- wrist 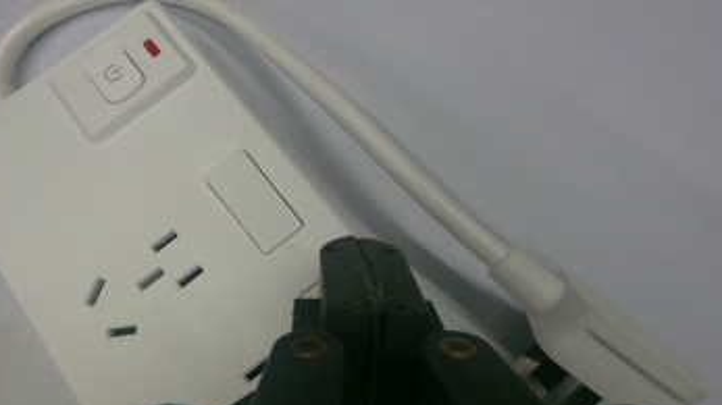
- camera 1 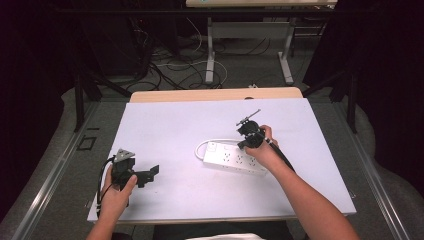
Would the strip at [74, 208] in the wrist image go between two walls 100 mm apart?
Yes
